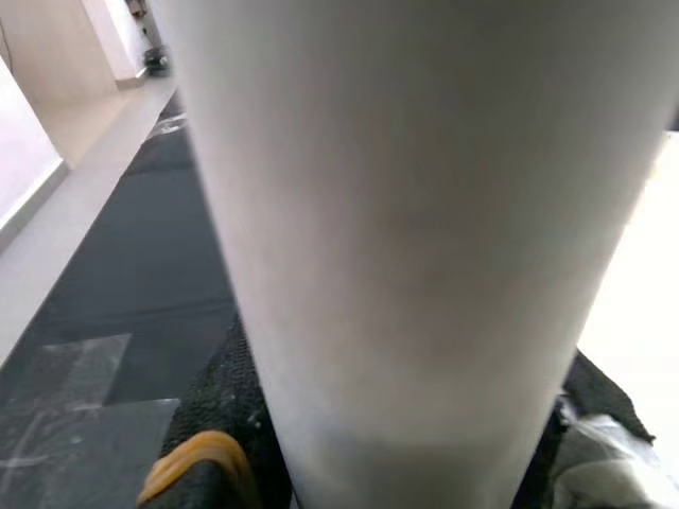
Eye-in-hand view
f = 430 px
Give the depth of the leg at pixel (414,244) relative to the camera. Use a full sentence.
The distance between the lens and the leg at pixel (414,244) is 4.3 cm.

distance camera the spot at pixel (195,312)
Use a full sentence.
The spot at pixel (195,312) is at a depth of 25.3 cm.

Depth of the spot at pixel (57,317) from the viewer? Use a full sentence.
Looking through the camera, the spot at pixel (57,317) is about 26.6 cm away.

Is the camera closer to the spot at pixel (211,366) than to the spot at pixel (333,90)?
no

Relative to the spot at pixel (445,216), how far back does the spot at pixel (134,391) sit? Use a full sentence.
The depth of the spot at pixel (134,391) exceeds that of the spot at pixel (445,216) by 17.5 cm.

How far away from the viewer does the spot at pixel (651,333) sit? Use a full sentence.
The distance from the camera to the spot at pixel (651,333) is 18.5 cm.

